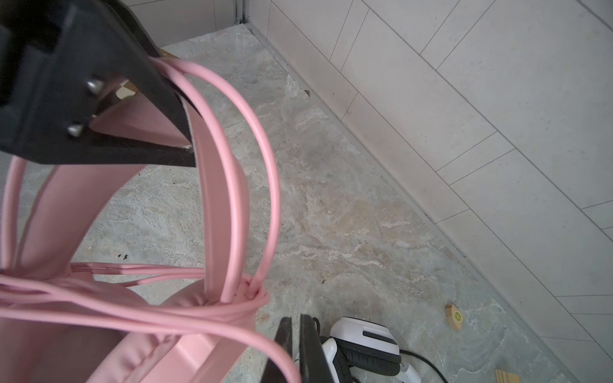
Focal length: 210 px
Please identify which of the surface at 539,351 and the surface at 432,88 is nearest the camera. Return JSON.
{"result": "surface at 432,88"}

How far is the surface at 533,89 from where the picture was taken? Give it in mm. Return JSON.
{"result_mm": 300}

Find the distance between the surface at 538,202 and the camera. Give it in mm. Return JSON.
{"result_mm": 359}

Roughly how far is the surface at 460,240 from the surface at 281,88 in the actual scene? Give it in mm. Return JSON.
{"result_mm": 544}

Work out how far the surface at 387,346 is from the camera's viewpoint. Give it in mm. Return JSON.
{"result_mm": 281}

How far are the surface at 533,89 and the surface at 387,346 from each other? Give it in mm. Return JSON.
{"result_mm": 386}

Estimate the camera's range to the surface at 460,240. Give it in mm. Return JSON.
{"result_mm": 497}

